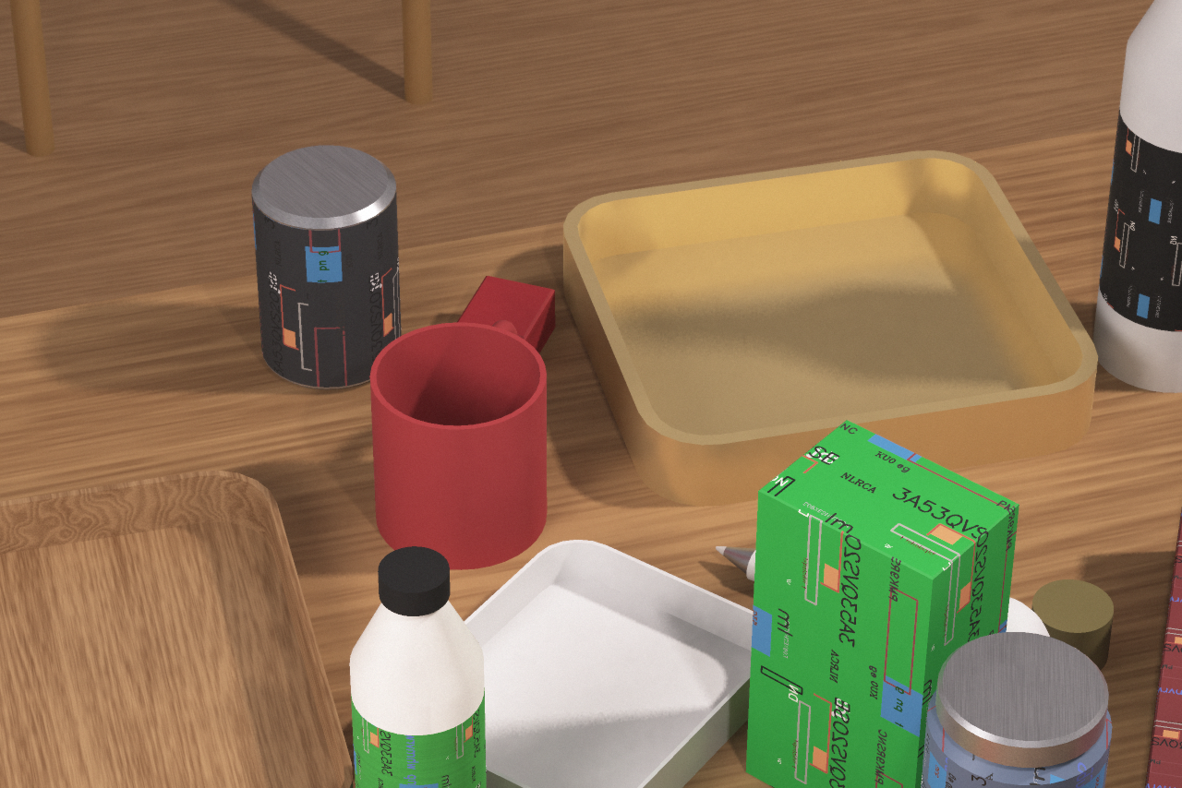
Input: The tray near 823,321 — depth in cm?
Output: It's 190cm away.
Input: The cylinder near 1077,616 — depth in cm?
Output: It's 167cm away.
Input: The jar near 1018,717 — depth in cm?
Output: It's 144cm away.
